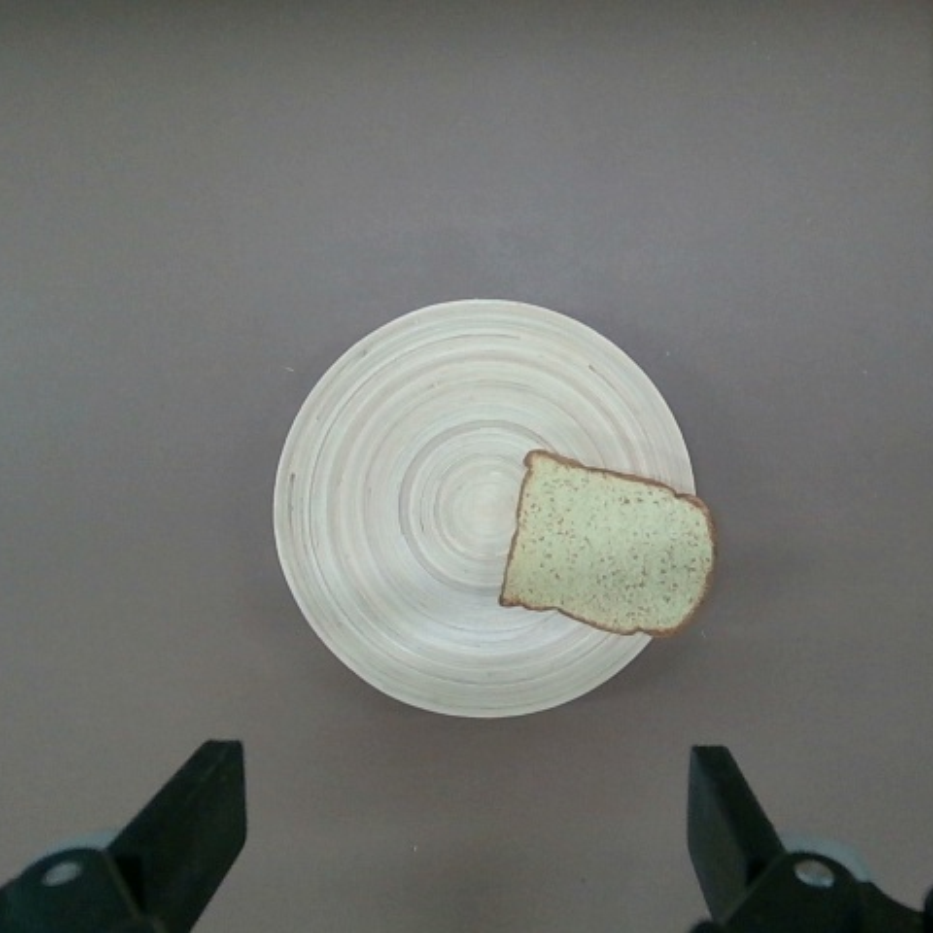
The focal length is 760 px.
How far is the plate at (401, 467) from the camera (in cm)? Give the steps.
Physical size: about 30.0 cm
Edge pixels: (417, 706), (536, 308)
Size in the image = sqrt((536 - 417)^2 + (706 - 308)^2) = 415 px
Distance = focal length * physical size / size in the image = 760 * 30.0 / 415 = 54.9 cm
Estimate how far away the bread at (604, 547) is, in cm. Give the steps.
Physical size: about 13.9 cm
Edge pixels: (518, 526), (713, 574)
Size in the image = sqrt((713 - 518)^2 + (574 - 526)^2) = 201 px
Distance = focal length * physical size / size in the image = 760 * 13.9 / 201 = 52.6 cm
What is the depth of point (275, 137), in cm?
54.4
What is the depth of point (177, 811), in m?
0.122
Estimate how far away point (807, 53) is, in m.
0.532
